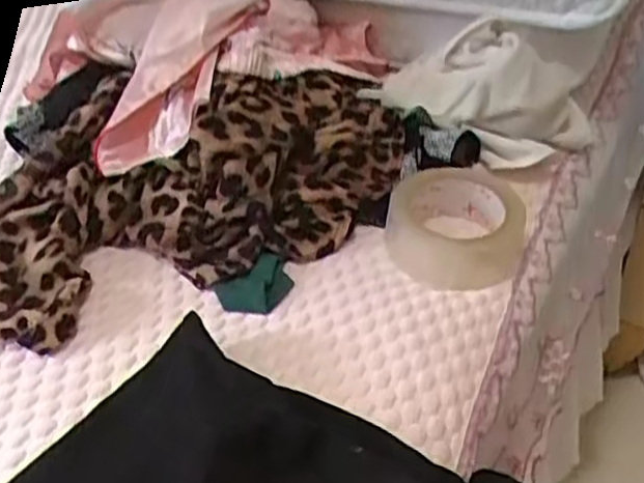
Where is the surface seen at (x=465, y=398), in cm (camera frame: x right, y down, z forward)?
(9.8, 10.7, 51.2)

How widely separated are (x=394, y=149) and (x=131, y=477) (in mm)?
370

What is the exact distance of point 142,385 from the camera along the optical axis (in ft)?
1.60

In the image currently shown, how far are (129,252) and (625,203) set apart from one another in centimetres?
51.4

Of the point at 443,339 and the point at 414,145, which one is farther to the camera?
the point at 414,145

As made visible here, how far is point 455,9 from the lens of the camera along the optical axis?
695 mm

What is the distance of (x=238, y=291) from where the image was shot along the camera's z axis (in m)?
0.57

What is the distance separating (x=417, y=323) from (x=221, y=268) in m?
0.16

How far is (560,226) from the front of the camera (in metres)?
0.64

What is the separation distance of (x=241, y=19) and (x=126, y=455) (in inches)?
15.71

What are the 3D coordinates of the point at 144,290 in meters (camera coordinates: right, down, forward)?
(-0.138, 0.038, 0.595)

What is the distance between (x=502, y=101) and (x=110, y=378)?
1.376 ft

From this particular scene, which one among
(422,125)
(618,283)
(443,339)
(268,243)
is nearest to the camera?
(443,339)

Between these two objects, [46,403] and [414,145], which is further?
[414,145]

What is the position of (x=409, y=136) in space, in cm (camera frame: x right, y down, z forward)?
(8.0, -9.6, 68.8)

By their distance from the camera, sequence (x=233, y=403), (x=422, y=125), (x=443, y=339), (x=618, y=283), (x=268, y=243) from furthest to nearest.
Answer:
(x=618, y=283) > (x=422, y=125) > (x=268, y=243) > (x=443, y=339) > (x=233, y=403)

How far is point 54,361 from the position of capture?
53.3 cm

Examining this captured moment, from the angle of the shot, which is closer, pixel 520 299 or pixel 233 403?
pixel 233 403

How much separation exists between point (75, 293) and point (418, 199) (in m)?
0.29

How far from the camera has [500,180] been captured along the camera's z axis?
0.64m

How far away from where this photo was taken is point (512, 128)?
0.65 m

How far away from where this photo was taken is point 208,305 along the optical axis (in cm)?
57.3

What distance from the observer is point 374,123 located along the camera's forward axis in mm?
667
